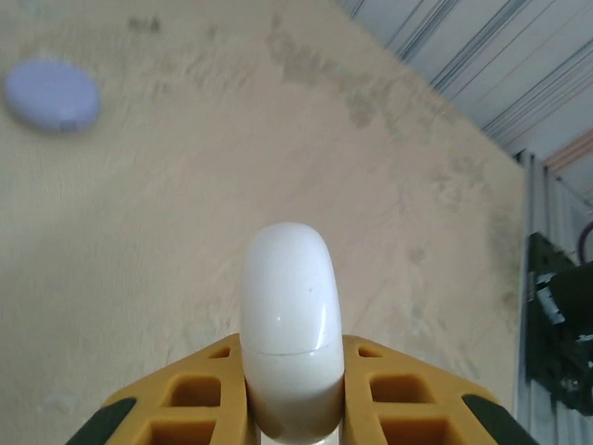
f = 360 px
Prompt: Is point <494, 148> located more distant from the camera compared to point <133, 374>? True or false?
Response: True

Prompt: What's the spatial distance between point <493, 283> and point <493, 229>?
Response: Around 8.0 centimeters

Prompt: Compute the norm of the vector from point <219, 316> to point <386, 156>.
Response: Around 25.3 centimeters

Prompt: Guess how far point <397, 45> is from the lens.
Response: Around 58.8 centimeters

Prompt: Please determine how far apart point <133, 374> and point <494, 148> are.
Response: Around 54.5 centimeters

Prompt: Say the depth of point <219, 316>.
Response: Around 21.2 centimeters

